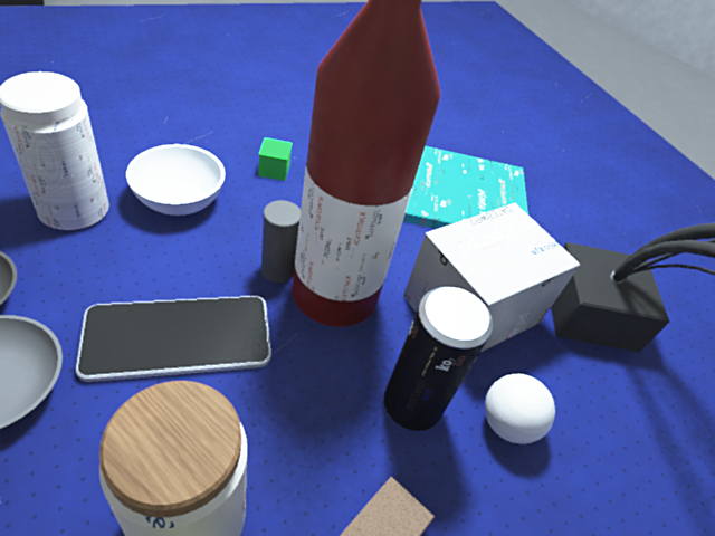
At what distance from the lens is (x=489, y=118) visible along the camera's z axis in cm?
82.4

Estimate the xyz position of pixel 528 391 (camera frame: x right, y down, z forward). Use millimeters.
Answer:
(138, 99, 434)

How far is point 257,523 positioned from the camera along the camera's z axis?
0.39 m

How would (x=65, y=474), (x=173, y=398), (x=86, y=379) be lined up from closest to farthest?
(x=173, y=398)
(x=65, y=474)
(x=86, y=379)

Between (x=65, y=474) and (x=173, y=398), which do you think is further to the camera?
(x=65, y=474)

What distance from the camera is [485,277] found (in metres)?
0.46

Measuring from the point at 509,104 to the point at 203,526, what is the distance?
2.538 ft

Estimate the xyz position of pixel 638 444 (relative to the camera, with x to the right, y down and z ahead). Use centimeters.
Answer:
(25.2, 15.9, 48.3)

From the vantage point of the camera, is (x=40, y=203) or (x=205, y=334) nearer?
(x=205, y=334)

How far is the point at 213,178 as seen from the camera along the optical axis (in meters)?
0.60

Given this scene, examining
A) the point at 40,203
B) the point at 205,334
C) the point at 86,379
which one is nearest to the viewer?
the point at 86,379

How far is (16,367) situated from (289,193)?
0.33 metres

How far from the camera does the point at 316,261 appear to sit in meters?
0.46

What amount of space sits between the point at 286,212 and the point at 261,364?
0.454ft

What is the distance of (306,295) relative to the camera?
1.638 ft

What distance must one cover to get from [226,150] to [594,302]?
456 mm

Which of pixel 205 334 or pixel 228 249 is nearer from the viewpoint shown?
pixel 205 334

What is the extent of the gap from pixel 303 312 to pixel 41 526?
0.852 ft

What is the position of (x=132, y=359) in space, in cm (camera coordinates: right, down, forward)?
(-18.8, 7.6, 45.0)

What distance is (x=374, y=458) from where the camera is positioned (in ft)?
1.43

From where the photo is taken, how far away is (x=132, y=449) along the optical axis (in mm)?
280

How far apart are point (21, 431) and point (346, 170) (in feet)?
1.02

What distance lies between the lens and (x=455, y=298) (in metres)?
0.38
